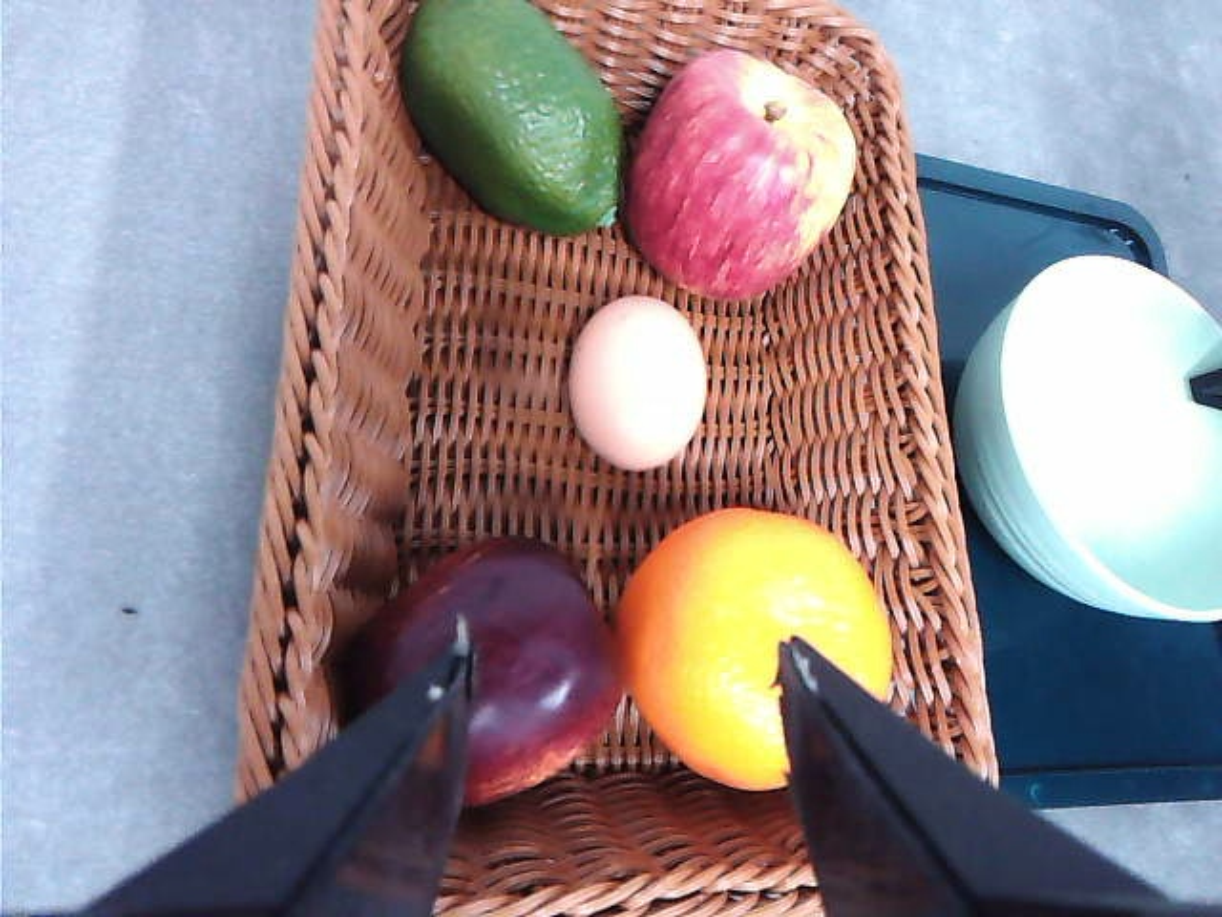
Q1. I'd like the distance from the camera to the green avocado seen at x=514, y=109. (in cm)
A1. 26.2 centimeters.

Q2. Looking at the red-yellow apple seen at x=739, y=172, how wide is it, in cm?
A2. 6.8 centimeters.

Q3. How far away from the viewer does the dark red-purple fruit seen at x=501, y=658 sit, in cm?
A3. 20.3 centimeters.

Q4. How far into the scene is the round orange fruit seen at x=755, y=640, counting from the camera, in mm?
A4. 227 millimeters.

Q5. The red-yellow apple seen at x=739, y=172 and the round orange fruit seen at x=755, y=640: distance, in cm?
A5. 13.8 centimeters.

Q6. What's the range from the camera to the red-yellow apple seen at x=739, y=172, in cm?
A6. 26.2 centimeters.

